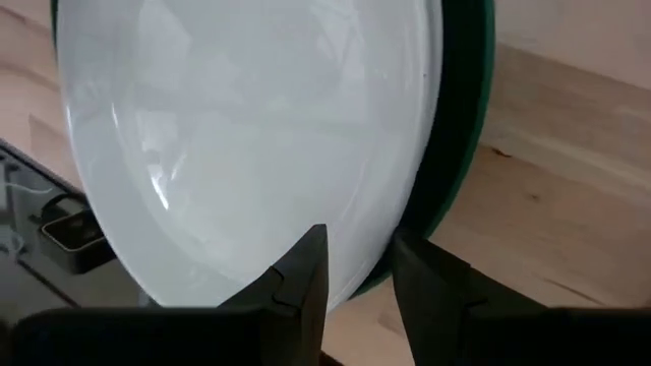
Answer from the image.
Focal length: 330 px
Query: Is the distance from the camera to pixel 326,300 smaller than the distance from the camera to pixel 632,222?
Result: yes
Query: Identify whichever of pixel 479,195 and pixel 148,51 lies farther from the camera. Tell me briefly.
Result: I'd go with pixel 148,51.
Query: Give me the depth of pixel 332,18. Use cm. Tell me briefly.
Result: It's about 14.7 centimetres away.
Query: What distance separates pixel 337,198 from the camera, in cm? Tell me briefly.
Result: It's roughly 16.3 centimetres from the lens.
Query: Give me the range from the camera to pixel 509,54. Use cm. Tell me briefly.
Result: I'd say 14.4 centimetres.
Query: I'd like to know the distance between pixel 479,195 and pixel 509,54. Use cm. Tell me briefly.
Result: ~6.7 centimetres
